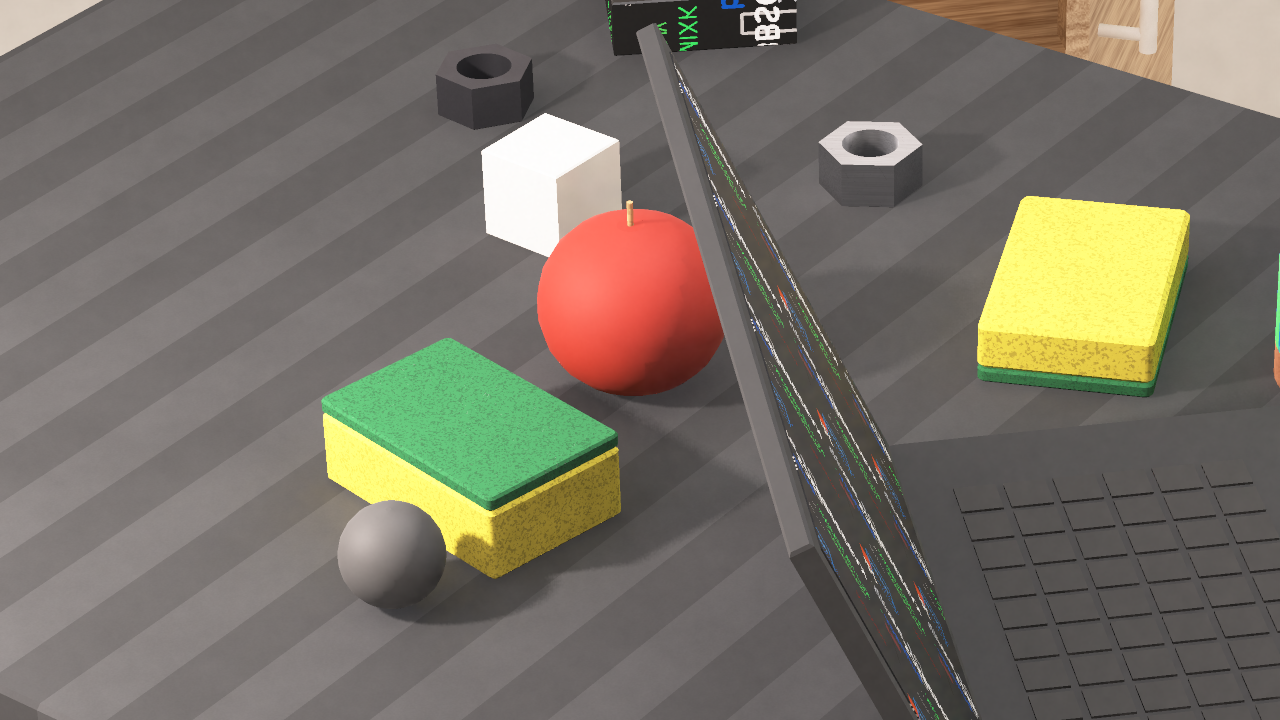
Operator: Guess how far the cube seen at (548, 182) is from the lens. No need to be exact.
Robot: 1.7 m
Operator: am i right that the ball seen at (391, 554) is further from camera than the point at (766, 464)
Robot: Yes
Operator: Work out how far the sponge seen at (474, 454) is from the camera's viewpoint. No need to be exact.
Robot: 1.6 m
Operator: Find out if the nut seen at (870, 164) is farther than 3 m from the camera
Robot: No
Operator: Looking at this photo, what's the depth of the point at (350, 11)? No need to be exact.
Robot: 2.0 m
